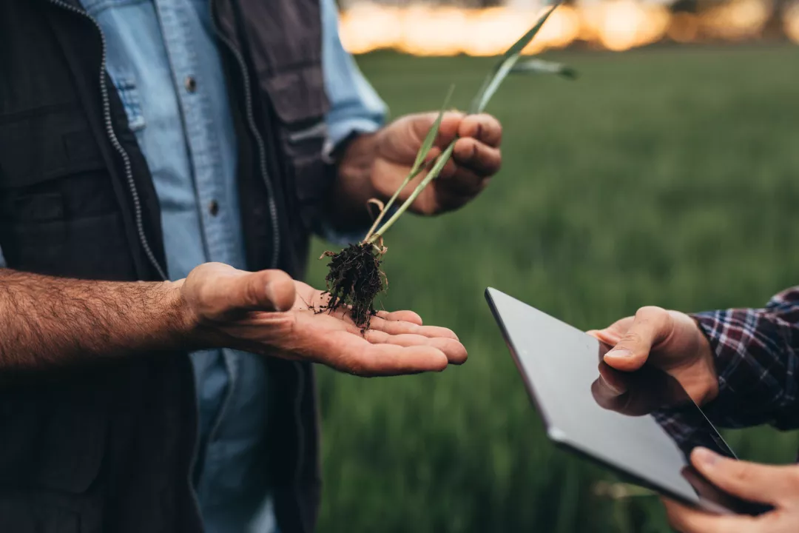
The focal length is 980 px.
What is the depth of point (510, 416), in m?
1.037
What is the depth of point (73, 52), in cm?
61.6
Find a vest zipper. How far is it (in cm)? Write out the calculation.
Pixel: (277, 232)
Edges: (212, 0), (300, 520)
Apparent size = sqrt((300 - 212)^2 + (520 - 0)^2) = 527 px
Physical size: about 38.6 cm
Distance = focal length * physical size / apparent size = 980 * 38.6 / 527 = 71.8 cm
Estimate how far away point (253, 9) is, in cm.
73.7
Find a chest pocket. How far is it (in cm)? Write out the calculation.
Pixel: (301, 138)
Edges: (295, 68), (312, 229)
Apparent size = sqrt((312 - 295)^2 + (229 - 68)^2) = 162 px
Physical size: about 12.8 cm
Distance = focal length * physical size / apparent size = 980 * 12.8 / 162 = 77.4 cm
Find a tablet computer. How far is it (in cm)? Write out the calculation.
Pixel: (612, 409)
Edges: (486, 298), (754, 514)
Apparent size = sqrt((754 - 486)^2 + (514 - 298)^2) = 344 px
Physical size: about 18.2 cm
Distance = focal length * physical size / apparent size = 980 * 18.2 / 344 = 51.8 cm
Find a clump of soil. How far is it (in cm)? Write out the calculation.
Pixel: (355, 282)
Edges: (354, 244), (362, 332)
Apparent size = sqrt((362 - 354)^2 + (332 - 244)^2) = 88 px
Physical size: about 6.1 cm
Distance = focal length * physical size / apparent size = 980 * 6.1 / 88 = 67.9 cm
